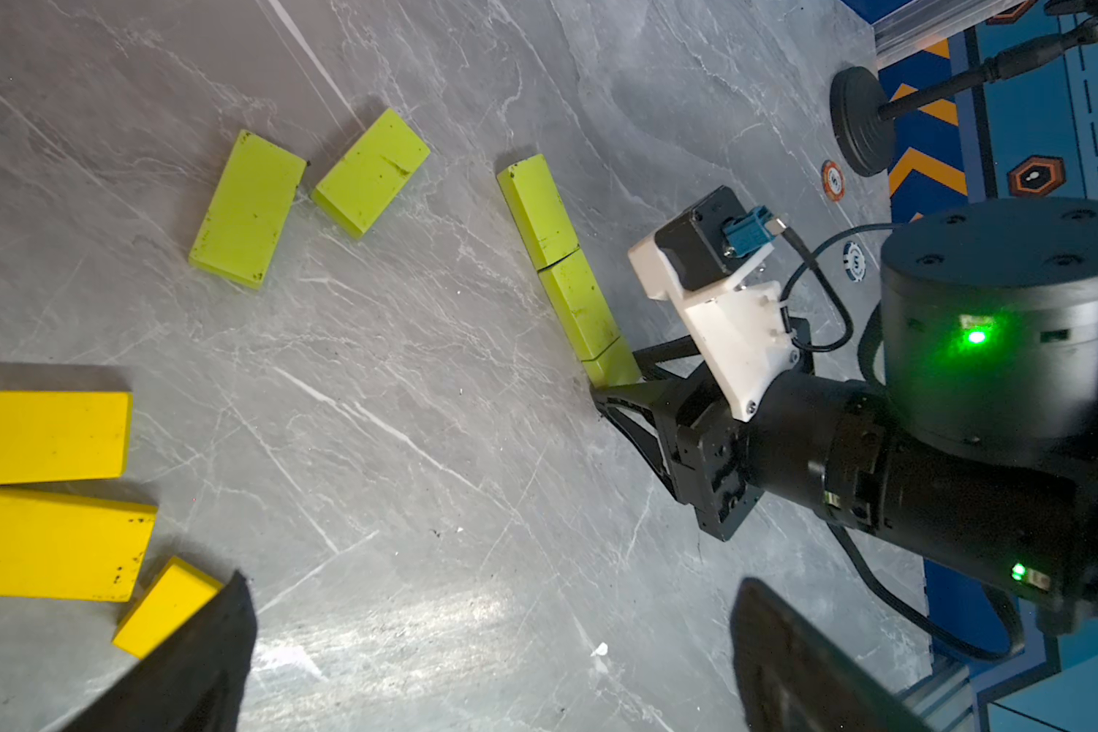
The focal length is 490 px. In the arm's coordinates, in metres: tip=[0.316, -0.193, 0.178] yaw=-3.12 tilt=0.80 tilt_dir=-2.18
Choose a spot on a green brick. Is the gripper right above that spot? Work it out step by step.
Green brick: at (612, 368)
Going straight down, the gripper lands at: (317, 491)
Offset right in the image ≈ 0.173 m
Offset up in the image ≈ 0.060 m
Image right, in the arm's axes = (cos(yaw), sin(yaw)) = (cos(-3.12), sin(-3.12)) = (-1.000, -0.022)
Image up, in the arm's axes = (-sin(yaw), cos(yaw)) = (0.022, -1.000)
Move = offset right × image right + offset up × image up = 0.173 × (-1.000, -0.022) + 0.060 × (0.022, -1.000) = (-0.172, -0.064) m
New position = tip + move = (0.316, -0.193) + (-0.172, -0.064) = (0.144, -0.257) m
Distance to move = √((-0.172)² + (-0.064)²) = 0.184 m
Lined up (within 0.02 m)? 0.184 ≥ 0.02, so no
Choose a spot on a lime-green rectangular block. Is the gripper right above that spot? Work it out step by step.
Lime-green rectangular block: at (530, 188)
Going straight down, the gripper lands at: (317, 491)
Offset right in the image ≈ 0.109 m
Offset up in the image ≈ 0.159 m
Image right, in the arm's axes = (cos(yaw), sin(yaw)) = (cos(-3.12), sin(-3.12)) = (-1.000, -0.022)
Image up, in the arm's axes = (-sin(yaw), cos(yaw)) = (0.022, -1.000)
Move = offset right × image right + offset up × image up = 0.109 × (-1.000, -0.022) + 0.159 × (0.022, -1.000) = (-0.106, -0.161) m
New position = tip + move = (0.316, -0.193) + (-0.106, -0.161) = (0.210, -0.354) m
Distance to move = √((-0.106)² + (-0.161)²) = 0.193 m
Lined up (within 0.02 m)? 0.193 ≥ 0.02, so no
